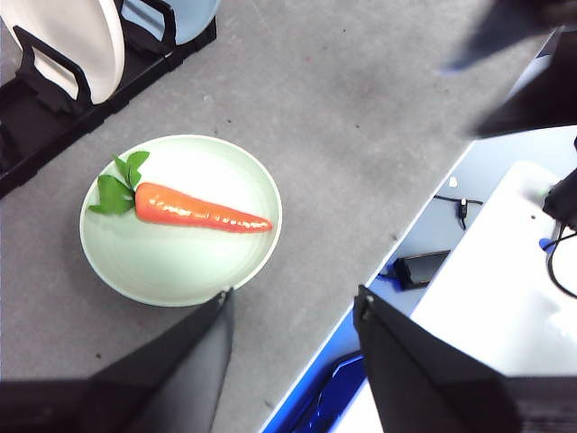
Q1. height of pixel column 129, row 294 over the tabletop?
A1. 2.3 centimeters

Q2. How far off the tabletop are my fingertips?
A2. 27.4 centimeters

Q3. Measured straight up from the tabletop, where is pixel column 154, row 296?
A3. 1.7 centimeters

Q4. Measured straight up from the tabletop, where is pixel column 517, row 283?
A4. 0.0 centimeters

